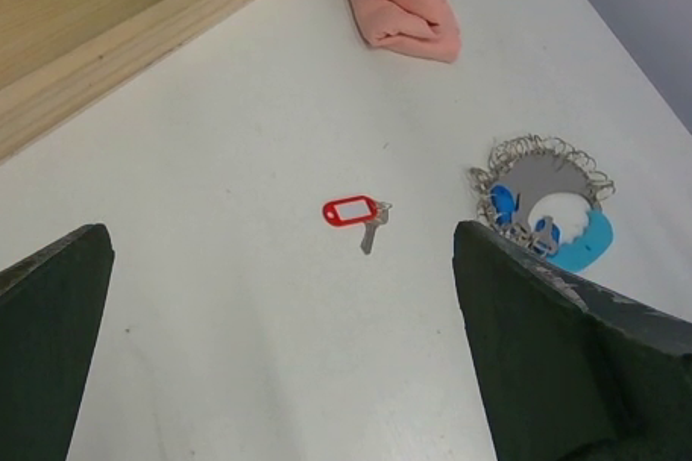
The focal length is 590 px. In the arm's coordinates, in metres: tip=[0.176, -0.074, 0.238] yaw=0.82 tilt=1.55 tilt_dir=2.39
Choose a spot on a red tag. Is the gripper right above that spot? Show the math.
Red tag: at (351, 211)
Where the gripper would land: (122, 441)
Error right in the picture: about 0.148 m
Error up in the picture: about 0.181 m
Picture right, in the arm's axes = (cos(yaw), sin(yaw)) = (cos(0.82), sin(0.82)) = (0.682, 0.731)
Picture up, in the arm's axes = (-sin(yaw), cos(yaw)) = (-0.731, 0.682)
Move = error right * picture right + error up * picture up = 0.148 * (0.682, 0.731) + 0.181 * (-0.731, 0.682) = (-0.031, 0.232) m
Goal = tip + move = (0.176, -0.074) + (-0.031, 0.232) = (0.145, 0.158) m
Length of the move = sqrt((-0.031)^2 + 0.232^2) = 0.234 m
Lined up (within 0.02 m)? 0.234 >= 0.02, so no
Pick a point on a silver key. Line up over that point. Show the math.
Silver key: at (381, 216)
Where the gripper would land: (122, 441)
Error right in the picture: about 0.176 m
Error up in the picture: about 0.184 m
Picture right, in the arm's axes = (cos(yaw), sin(yaw)) = (cos(0.82), sin(0.82)) = (0.682, 0.731)
Picture up, in the arm's axes = (-sin(yaw), cos(yaw)) = (-0.731, 0.682)
Move = error right * picture right + error up * picture up = 0.176 * (0.682, 0.731) + 0.184 * (-0.731, 0.682) = (-0.014, 0.254) m
Goal = tip + move = (0.176, -0.074) + (-0.014, 0.254) = (0.162, 0.180) m
Length of the move = sqrt((-0.014)^2 + 0.254^2) = 0.254 m
Lined up already (within 0.02 m)? 0.254 >= 0.02, so no
